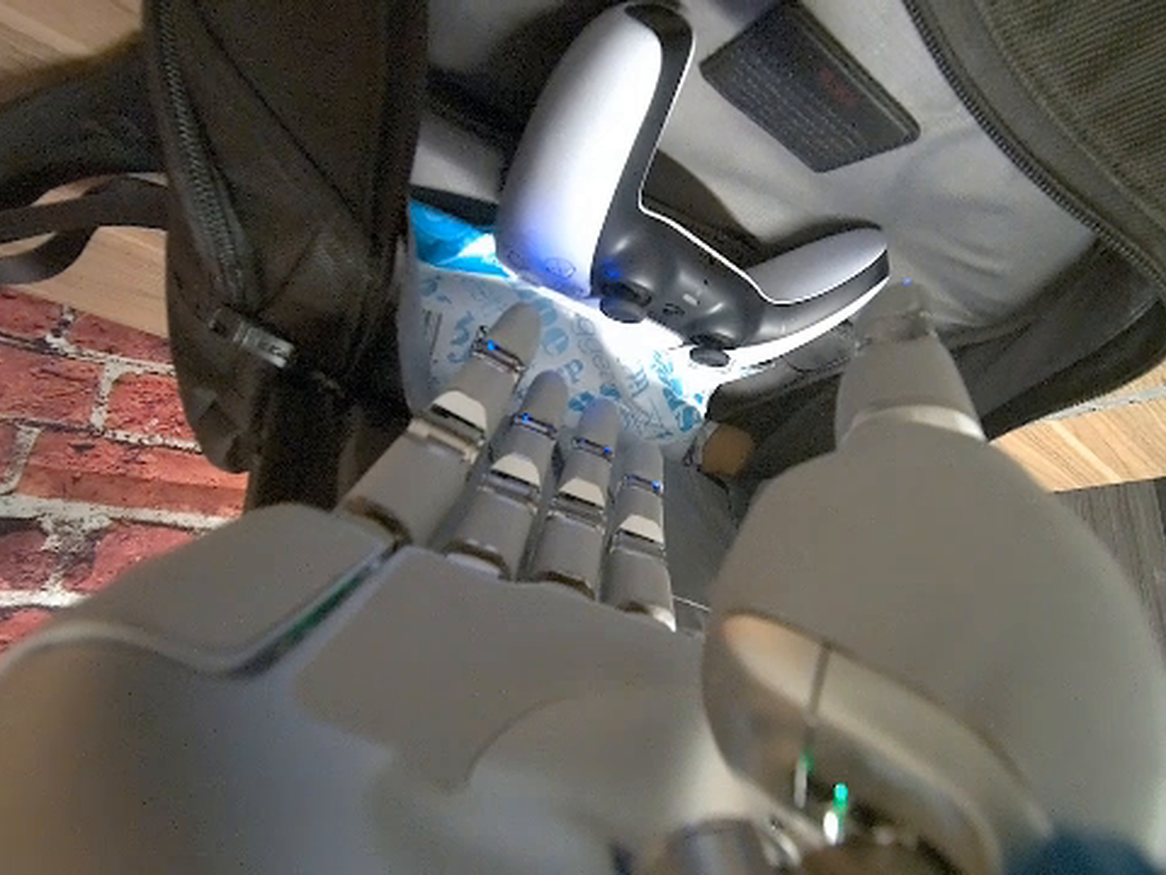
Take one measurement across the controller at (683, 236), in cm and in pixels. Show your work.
Actual size ≈ 14.0 cm
Edge pixels: (545, 88), (787, 348)
Size in the image = √((787 − 545)² + (348 − 88)²) = 355 px
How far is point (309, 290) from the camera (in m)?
0.18
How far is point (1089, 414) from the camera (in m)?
0.47
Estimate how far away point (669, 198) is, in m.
0.23
